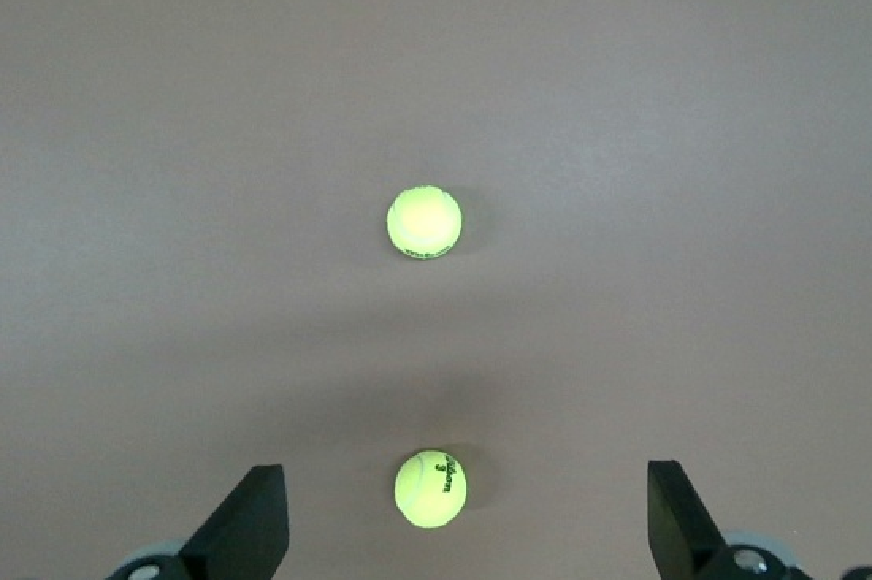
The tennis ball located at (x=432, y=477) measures 64 millimeters across.
